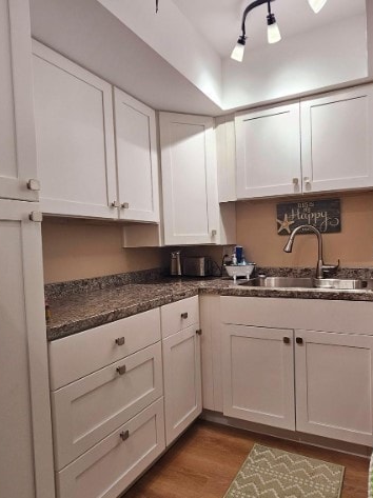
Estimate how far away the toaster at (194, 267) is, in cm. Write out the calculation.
Opposite edges: (182, 266), (210, 266)
Real span ≈ 21.6 cm
Apparent span = 210 - 182 = 28 px
Focal length ≈ 320 px
Distance from the camera = focal length · real span / apparent span = 320 · 21.6 / 28 = 246.9 cm
